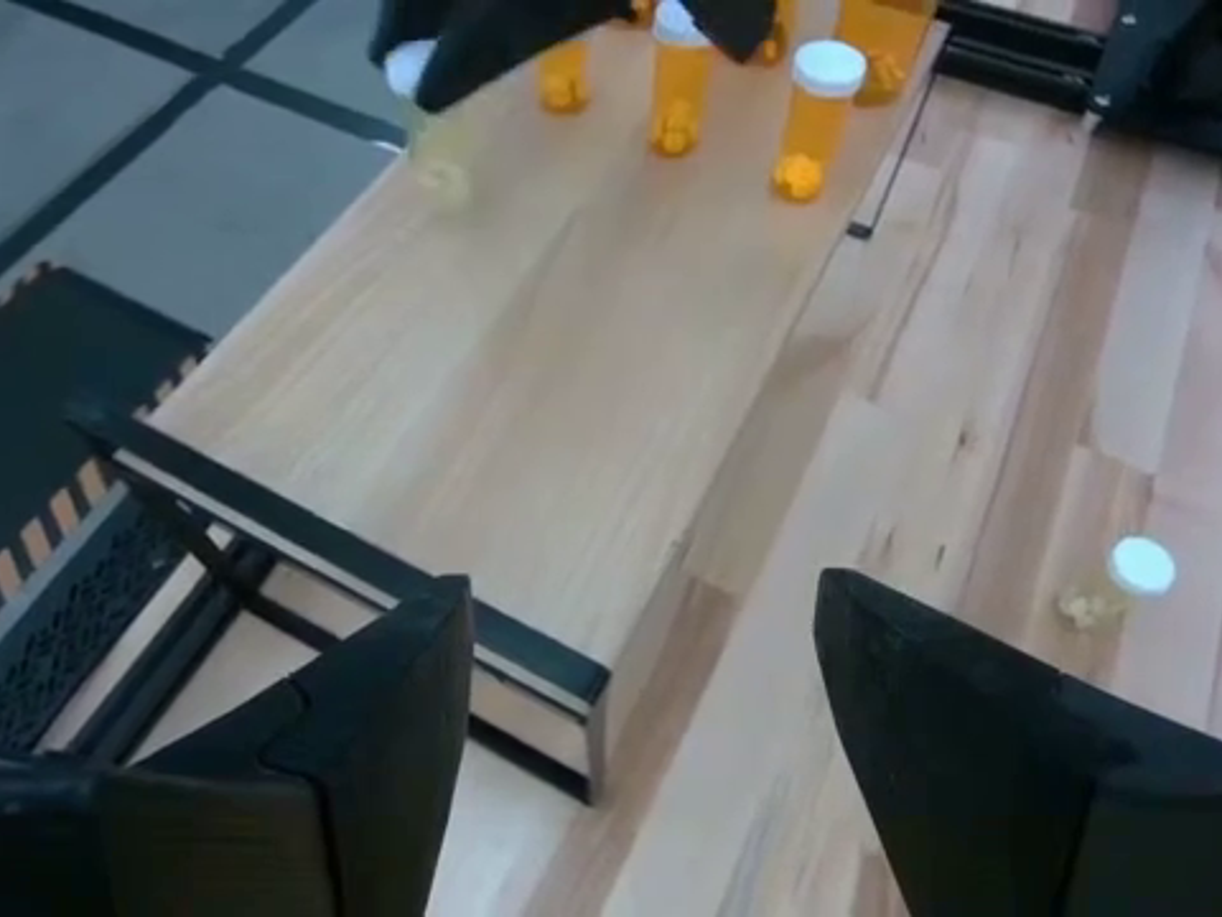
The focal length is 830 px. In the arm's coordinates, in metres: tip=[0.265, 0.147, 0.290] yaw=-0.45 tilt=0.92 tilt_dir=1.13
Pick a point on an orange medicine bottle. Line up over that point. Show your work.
Orange medicine bottle: pixel (681, 42)
Spot straight below the gripper: (596, 880)
Gap right in the image ≈ 0.033 m
Gap up in the image ≈ 0.278 m
Image right, in the arm's axes = (cos(yaw), sin(yaw)) = (cos(-0.45), sin(-0.45)) = (0.900, -0.435)
Image up, in the arm's axes = (-sin(yaw), cos(yaw)) = (0.435, 0.900)
Move = gap right × image right + gap up × image up = 0.033 × (0.900, -0.435) + 0.278 × (0.435, 0.900) = (0.151, 0.236) m
Goal = tip + move = (0.265, 0.147) + (0.151, 0.236) = (0.416, 0.383) m
Distance to move = √(0.151² + 0.236²) = 0.280 m
Lined up already (within 0.02 m)? 0.280 ≥ 0.02, so no
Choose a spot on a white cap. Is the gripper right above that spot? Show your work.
White cap: pixel (828, 64)
Spot straight below the gripper: (596, 880)
Gap right in the image ≈ 0.088 m
Gap up in the image ≈ 0.256 m
Image right, in the arm's axes = (cos(yaw), sin(yaw)) = (cos(-0.45), sin(-0.45)) = (0.900, -0.435)
Image up, in the arm's axes = (-sin(yaw), cos(yaw)) = (0.435, 0.900)
Move = gap right × image right + gap up × image up = 0.088 × (0.900, -0.435) + 0.256 × (0.435, 0.900) = (0.191, 0.192) m
Goal = tip + move = (0.265, 0.147) + (0.191, 0.192) = (0.456, 0.339) m
Distance to move = √(0.191² + 0.192²) = 0.271 m
Lined up (within 0.02 m)? 0.271 ≥ 0.02, so no
